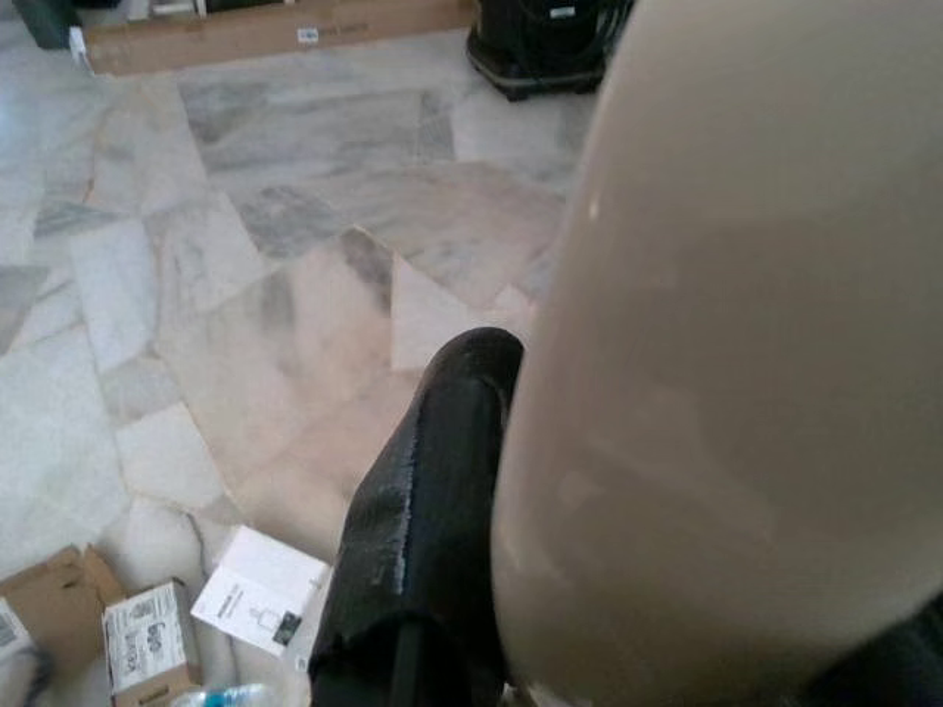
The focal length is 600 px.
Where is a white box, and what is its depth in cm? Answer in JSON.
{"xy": [265, 598], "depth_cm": 67.4}
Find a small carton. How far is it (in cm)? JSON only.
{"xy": [146, 648], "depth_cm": 64.2}
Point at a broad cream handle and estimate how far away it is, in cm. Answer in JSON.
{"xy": [737, 385], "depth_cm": 5.3}
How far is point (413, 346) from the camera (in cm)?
92.4
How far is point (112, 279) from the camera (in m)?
1.01
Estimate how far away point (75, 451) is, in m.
0.83
